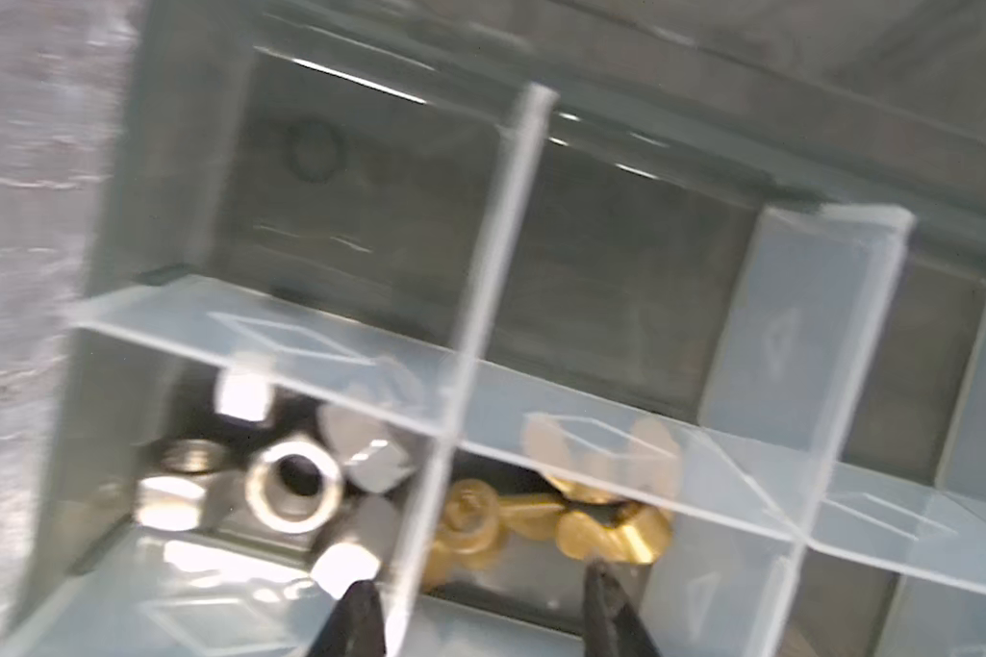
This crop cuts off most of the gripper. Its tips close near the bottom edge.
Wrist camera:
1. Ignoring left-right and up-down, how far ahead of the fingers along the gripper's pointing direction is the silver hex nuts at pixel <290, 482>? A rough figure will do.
7 cm.
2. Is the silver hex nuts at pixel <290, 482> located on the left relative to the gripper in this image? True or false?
True.
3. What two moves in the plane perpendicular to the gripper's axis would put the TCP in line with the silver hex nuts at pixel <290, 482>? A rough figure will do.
Left 5 cm; down 4 cm.
